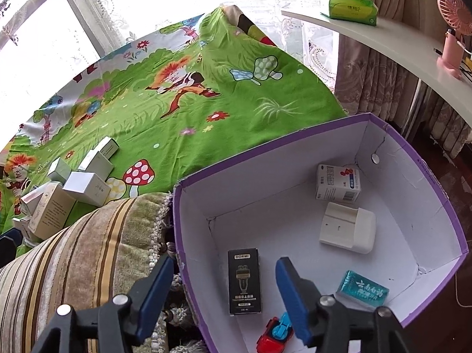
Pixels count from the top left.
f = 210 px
Prompt: Getting the striped cushion at [91, 262] to the teal packet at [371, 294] means moving it which way on screen, right or left?
A: right
B: left
Response: A: right

Prompt: hey, in this photo is the teal packet on the left or right side of the black DORMI box at [243, 265]?
A: right
B: left
Response: A: right

Prompt: Imagine the robot picked up the black DORMI box at [243, 265] and placed it at the striped cushion at [91, 262]. Would it have moved the object closer to the camera or farther from the camera?
A: farther
B: closer
Response: B: closer

Prompt: With the gripper fingers opening to 80 mm, is the black DORMI box at [243, 265] too wide to fit between them?
A: Yes
B: No
Response: B: No

